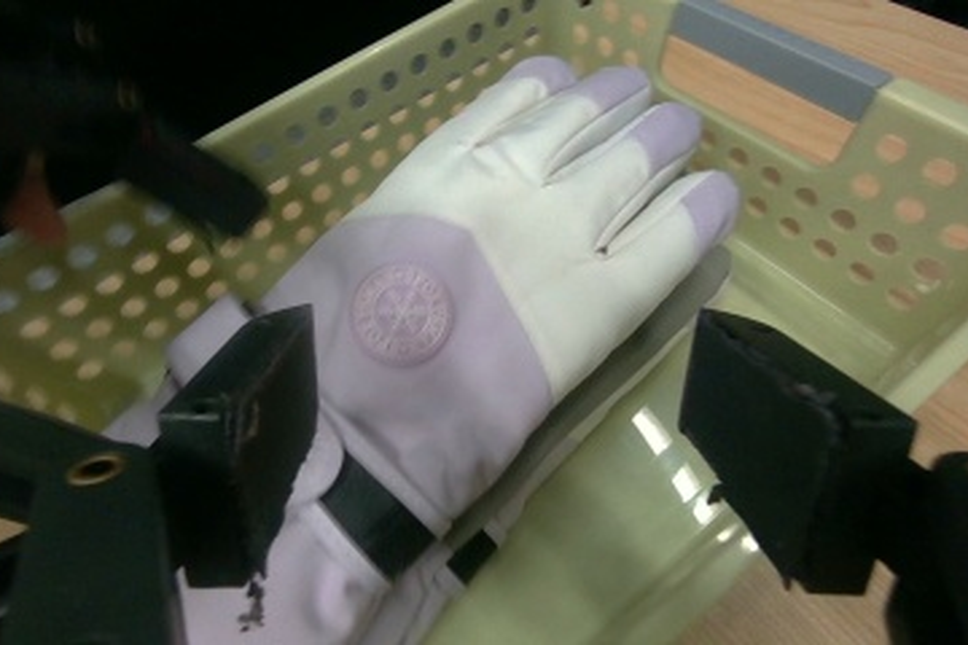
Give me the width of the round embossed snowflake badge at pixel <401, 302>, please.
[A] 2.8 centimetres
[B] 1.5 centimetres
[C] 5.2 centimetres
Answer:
A
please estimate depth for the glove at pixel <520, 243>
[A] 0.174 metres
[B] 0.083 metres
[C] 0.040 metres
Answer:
A
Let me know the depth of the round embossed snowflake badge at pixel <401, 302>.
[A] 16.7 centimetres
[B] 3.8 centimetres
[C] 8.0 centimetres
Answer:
A
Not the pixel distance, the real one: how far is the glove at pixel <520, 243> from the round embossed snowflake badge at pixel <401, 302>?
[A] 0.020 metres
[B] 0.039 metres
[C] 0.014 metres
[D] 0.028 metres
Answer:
B
